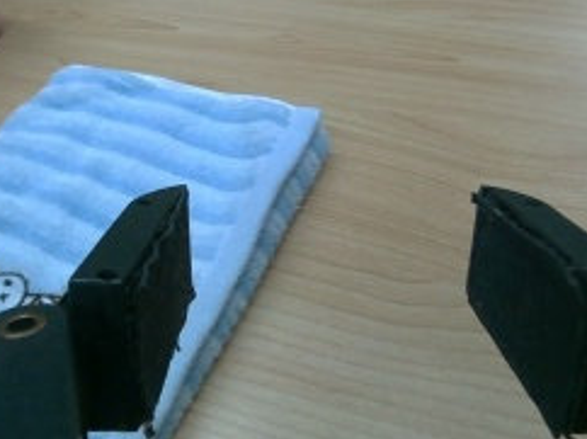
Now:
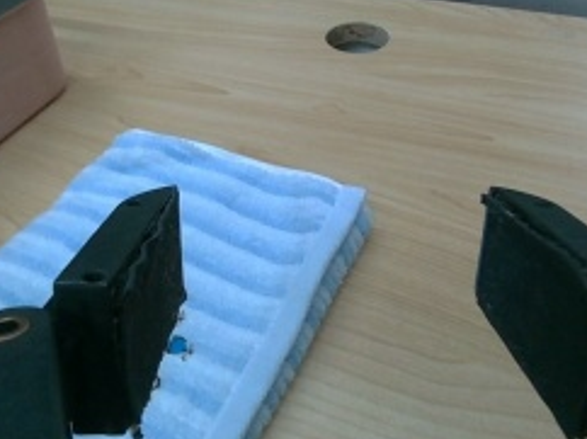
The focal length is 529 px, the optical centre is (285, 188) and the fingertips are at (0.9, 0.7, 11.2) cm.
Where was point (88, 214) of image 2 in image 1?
[20, 152]
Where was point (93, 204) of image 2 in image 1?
[26, 142]
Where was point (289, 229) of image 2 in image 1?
[240, 155]
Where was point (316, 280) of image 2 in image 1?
[267, 202]
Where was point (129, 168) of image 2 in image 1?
[67, 104]
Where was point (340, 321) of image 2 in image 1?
[297, 247]
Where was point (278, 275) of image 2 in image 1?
[228, 202]
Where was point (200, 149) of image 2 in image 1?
[143, 80]
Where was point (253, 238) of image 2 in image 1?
[201, 168]
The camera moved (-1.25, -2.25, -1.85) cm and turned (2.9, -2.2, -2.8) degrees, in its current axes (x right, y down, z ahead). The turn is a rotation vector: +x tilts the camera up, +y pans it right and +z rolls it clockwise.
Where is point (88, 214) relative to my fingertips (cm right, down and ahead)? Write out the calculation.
In image 1: (20, 152)
Lens distortion: small
Corrected for the turn = (20, 152) rotated by (-2.9, 2.2, 2.8) degrees = (47, 167)
Shift in y = 167 - 214 = -47 px
Pixels from centre = 167 - 188 = -21 px
Depth = (focal length * move down - pixels from centre * move ahead) / shift = (529 * (-2.25) - (-21) * (-1.85)) / (-47) = (-1190.25 - 38.85) / (-47) = -1229.1 / (-47) = 26.2 cm
Right of the camera = (x - centre x) * depth / focal length = (88 - 285) * 26.2 / 529 = -9.8 cm
Down from the camera = (y - centre y) * depth / focal length = (214 - 188) * 26.2 / 529 = 1.3 cm
Offset = (right, down, depth) - fingertips = (-9.8, 1.3, 26.2) - (0.9, 0.7, 11.2) = (-10.7, 0.6, 15.0) cm
Between the fingers? no
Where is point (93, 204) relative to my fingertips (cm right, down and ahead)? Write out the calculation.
In image 1: (26, 142)
Lens distortion: small
Corrected for the turn = (26, 142) rotated by (-2.9, 2.2, 2.8) degrees = (53, 158)
Shift in y = 158 - 204 = -46 px
Pixels from centre = 158 - 188 = -30 px
Depth = (focal length * move down - pixels from centre * move ahead) / shift = (529 * (-2.25) - (-30) * (-1.85)) / (-46) = (-1190.25 - 55.5) / (-46) = -1245.75 / (-46) = 27.1 cm
Right of the camera = (x - centre x) * depth / focal length = (93 - 285) * 27.1 / 529 = -9.8 cm
Down from the camera = (y - centre y) * depth / focal length = (204 - 188) * 27.1 / 529 = 0.8 cm
Offset = (right, down, depth) - fingertips = (-9.8, 0.8, 27.1) - (0.9, 0.7, 11.2) = (-10.7, 0.1, 15.9) cm
Between the fingers? no
